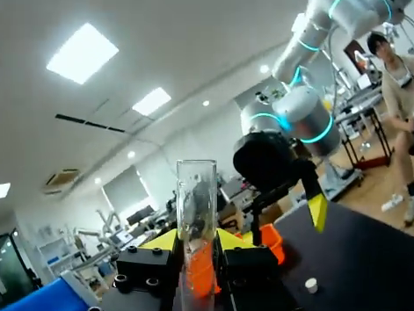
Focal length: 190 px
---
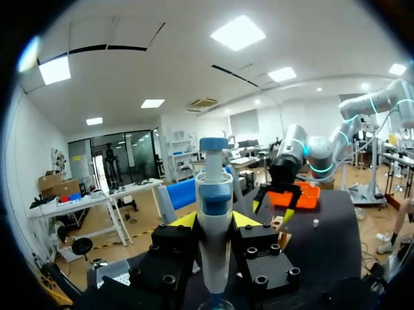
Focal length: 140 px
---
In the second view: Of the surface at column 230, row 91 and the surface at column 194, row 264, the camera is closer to the surface at column 194, row 264.
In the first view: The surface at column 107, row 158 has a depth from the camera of 3.95 m.
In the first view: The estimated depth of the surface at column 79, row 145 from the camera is 2.76 m.
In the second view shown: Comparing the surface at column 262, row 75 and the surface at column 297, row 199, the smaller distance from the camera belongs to the surface at column 297, row 199.
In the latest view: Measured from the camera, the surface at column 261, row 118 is 5.47 m away.
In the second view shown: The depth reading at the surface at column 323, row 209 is 0.48 m.
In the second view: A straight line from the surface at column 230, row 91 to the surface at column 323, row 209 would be 3.83 m long.
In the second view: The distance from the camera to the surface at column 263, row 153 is 2.71 m.
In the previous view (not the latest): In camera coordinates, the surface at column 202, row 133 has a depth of 5.32 m.
